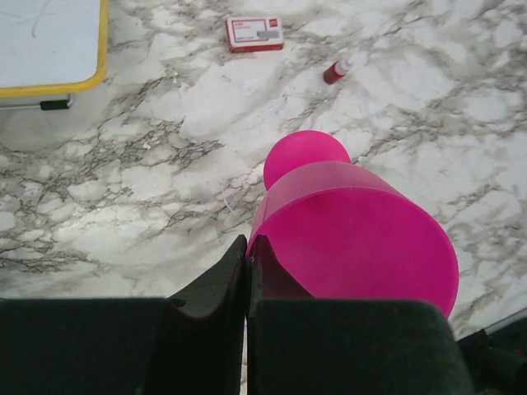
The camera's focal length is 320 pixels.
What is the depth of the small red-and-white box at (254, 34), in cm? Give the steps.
Real size ≈ 7.0 cm
Edges: (227, 35), (283, 33)
Apparent size = sqrt((283 - 227)^2 + (35 - 33)^2) = 56 px
Distance = focal length * real size / apparent size = 320 * 7.0 / 56 = 40.0 cm
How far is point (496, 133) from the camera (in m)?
0.502
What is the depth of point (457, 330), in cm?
48.8
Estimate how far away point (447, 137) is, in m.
0.480
